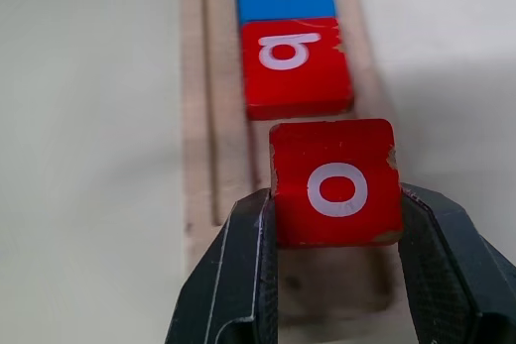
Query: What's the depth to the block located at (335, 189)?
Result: I'd estimate 91 millimetres.
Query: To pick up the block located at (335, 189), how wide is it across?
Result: Approximately 29 millimetres.
